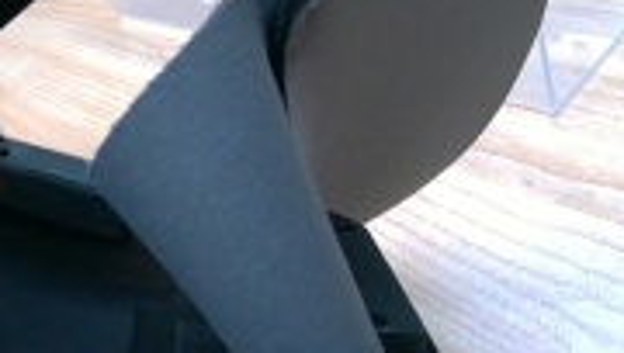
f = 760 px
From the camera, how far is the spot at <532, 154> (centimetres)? It's about 28.0 centimetres away.
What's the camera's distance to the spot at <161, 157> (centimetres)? About 7.0 centimetres from the camera.
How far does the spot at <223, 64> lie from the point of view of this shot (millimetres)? About 71 millimetres.
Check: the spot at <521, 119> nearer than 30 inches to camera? Yes.
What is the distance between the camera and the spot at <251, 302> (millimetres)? It's roughly 69 millimetres from the lens.
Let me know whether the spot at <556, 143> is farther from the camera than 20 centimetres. Yes.
